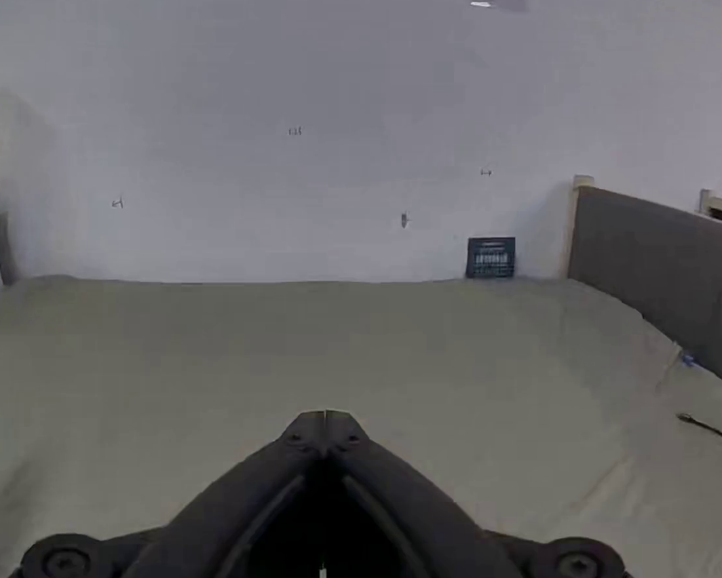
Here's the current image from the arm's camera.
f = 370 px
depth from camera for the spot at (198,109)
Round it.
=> 0.99 m
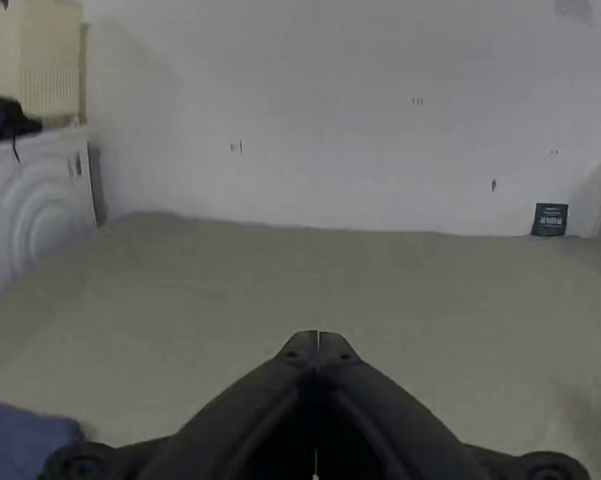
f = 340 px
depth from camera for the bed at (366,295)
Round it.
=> 0.78 m
